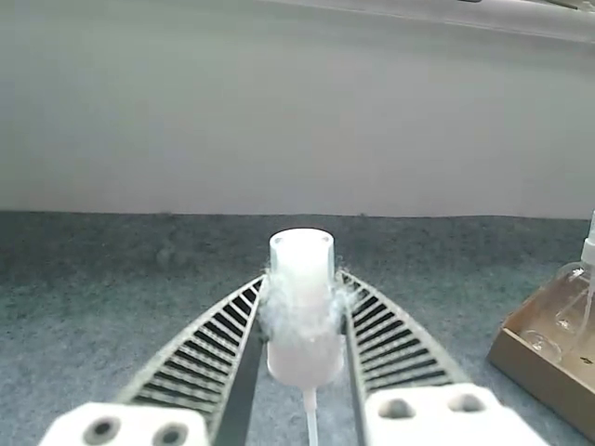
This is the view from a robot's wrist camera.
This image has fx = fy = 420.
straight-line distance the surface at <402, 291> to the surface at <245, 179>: 21.4 cm
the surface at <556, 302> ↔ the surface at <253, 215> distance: 34.8 cm
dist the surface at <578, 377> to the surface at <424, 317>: 14.0 cm
